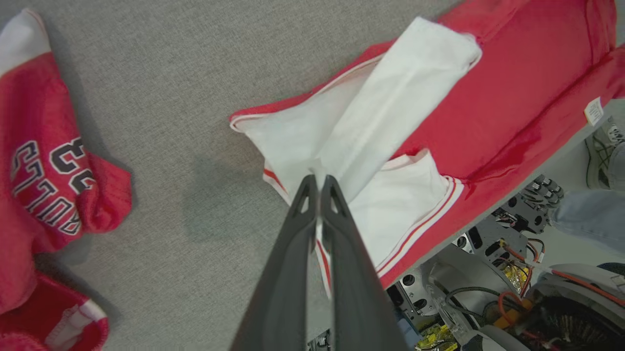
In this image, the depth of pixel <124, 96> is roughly 16.5cm.
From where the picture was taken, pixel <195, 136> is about 17.8cm away.
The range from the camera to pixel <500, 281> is 40.8cm.
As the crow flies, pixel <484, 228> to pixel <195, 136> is 66.8cm.
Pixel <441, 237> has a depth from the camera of 24.6cm.
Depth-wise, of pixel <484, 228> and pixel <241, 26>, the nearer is pixel <241, 26>.
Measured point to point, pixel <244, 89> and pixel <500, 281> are 51.3cm apart.
